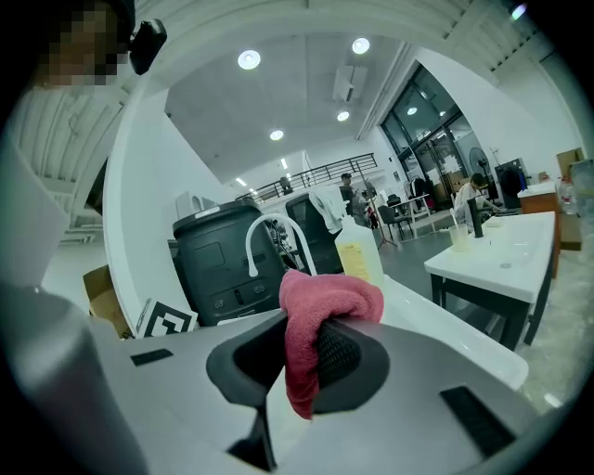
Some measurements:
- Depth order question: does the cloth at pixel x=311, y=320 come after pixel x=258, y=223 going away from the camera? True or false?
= False
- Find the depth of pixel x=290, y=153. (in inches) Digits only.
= 222.3
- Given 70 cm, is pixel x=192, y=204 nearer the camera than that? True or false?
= False
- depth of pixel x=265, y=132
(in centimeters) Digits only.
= 453.4
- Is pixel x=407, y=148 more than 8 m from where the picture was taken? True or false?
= False
